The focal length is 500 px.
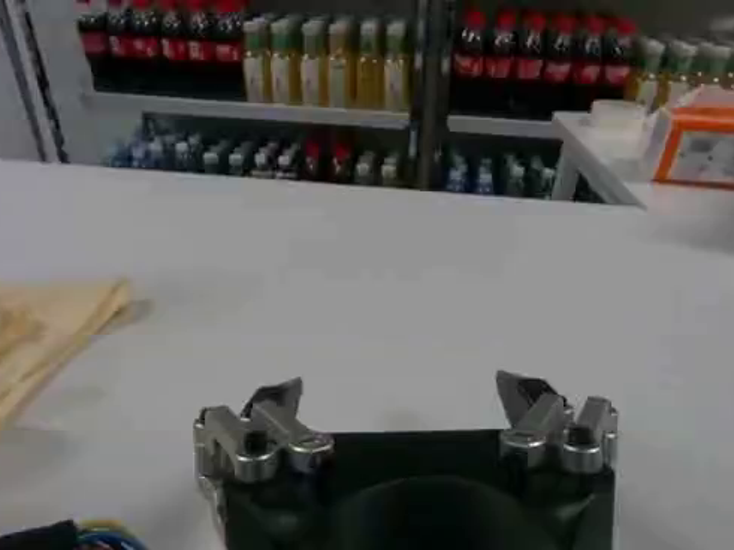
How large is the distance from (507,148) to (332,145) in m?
0.505

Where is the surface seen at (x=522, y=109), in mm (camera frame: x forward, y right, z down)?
(1242, 394, -418)

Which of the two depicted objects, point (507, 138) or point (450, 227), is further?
point (507, 138)

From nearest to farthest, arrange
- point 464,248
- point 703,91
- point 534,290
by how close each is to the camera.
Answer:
point 534,290 → point 464,248 → point 703,91

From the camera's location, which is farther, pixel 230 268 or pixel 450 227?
pixel 450 227

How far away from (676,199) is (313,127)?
3.572ft

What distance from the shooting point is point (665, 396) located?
296 millimetres

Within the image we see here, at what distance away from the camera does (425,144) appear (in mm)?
1204

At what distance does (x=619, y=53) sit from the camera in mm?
1146

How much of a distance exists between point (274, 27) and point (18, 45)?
1333 mm

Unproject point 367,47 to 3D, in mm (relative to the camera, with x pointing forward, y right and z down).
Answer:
(1231, 1, -562)

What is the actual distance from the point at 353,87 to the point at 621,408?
3.776ft

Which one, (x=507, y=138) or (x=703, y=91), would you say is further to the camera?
(x=507, y=138)

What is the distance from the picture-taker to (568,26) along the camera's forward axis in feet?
3.860

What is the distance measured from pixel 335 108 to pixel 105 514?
1.193 m

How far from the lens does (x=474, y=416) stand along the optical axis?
0.279 m

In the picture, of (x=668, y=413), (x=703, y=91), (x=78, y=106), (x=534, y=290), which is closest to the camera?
(x=668, y=413)

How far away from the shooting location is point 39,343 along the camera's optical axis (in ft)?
1.063

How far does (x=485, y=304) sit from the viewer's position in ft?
1.249

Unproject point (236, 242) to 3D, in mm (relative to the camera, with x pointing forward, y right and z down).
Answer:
(458, -118, -29)

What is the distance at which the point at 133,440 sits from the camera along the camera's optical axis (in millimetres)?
259

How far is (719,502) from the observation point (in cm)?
23.1

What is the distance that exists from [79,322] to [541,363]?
31.1 centimetres
